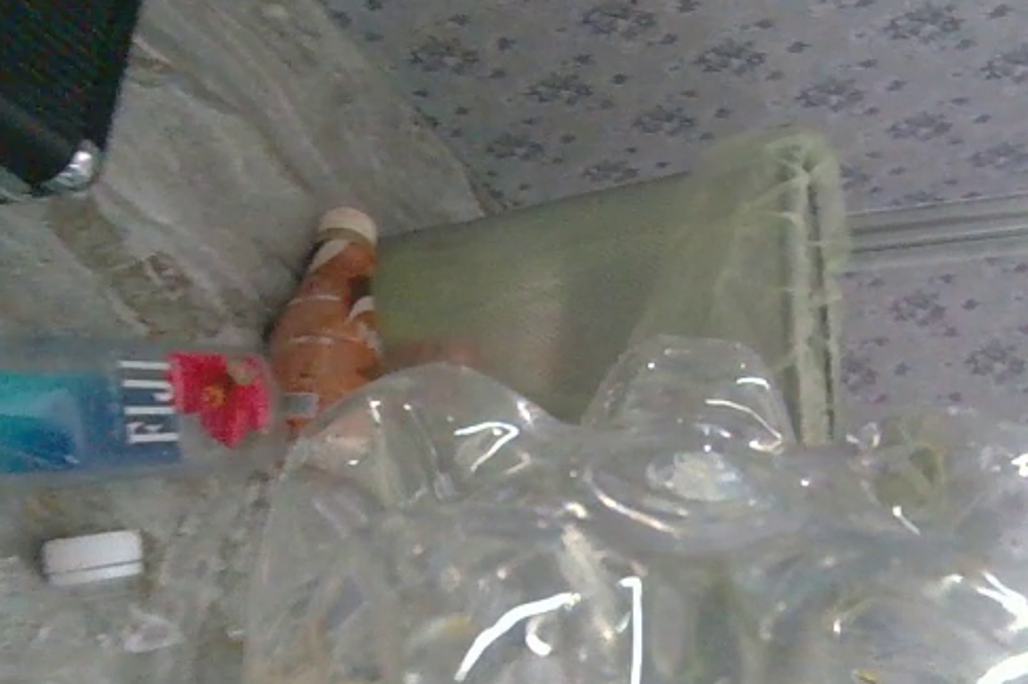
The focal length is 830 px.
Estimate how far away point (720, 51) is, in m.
0.57
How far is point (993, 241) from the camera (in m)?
0.76
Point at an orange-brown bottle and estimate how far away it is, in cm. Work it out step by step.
Location: (324, 345)
Opposite edges: (280, 322), (375, 318)
Size in the image = √((375 − 280)² + (322 − 318)²) = 95 px
True size ≈ 4.8 cm
Distance = focal length × true size ÷ size in the image = 830 × 4.8 ÷ 95 = 41.9 cm
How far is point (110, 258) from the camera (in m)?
0.36
